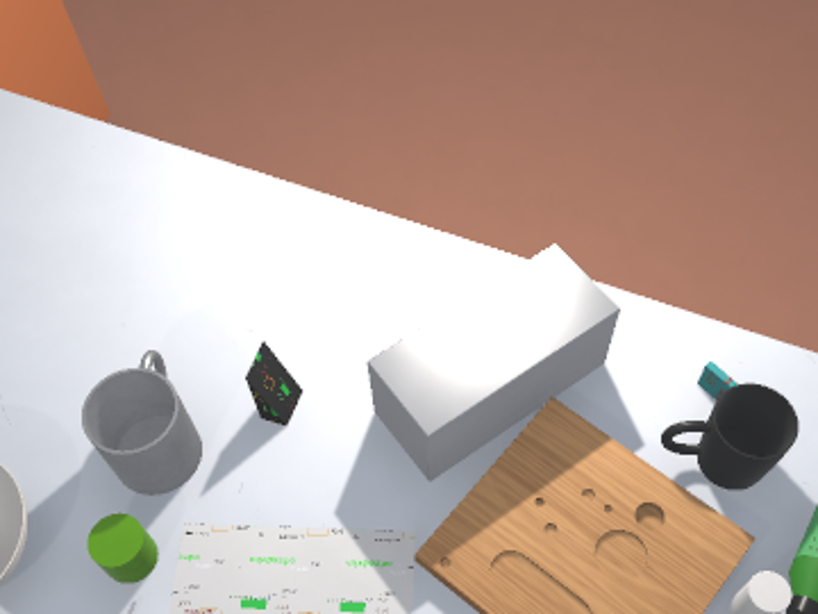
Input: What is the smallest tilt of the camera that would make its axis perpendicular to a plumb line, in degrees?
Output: about 57°
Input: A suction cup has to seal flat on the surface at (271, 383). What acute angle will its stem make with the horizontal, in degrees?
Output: about 19°
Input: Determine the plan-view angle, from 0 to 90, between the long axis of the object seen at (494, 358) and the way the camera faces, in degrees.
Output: about 58°
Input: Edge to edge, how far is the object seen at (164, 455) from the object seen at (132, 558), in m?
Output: about 0.04 m
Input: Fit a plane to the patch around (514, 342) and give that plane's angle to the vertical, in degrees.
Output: about 90°
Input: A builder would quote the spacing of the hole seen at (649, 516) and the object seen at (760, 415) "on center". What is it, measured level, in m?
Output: about 0.11 m
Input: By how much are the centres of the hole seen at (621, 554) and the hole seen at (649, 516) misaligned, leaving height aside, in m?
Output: about 0.05 m
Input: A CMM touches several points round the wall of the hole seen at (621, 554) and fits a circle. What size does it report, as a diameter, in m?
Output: about 0.05 m
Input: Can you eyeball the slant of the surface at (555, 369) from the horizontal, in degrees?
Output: about 90°
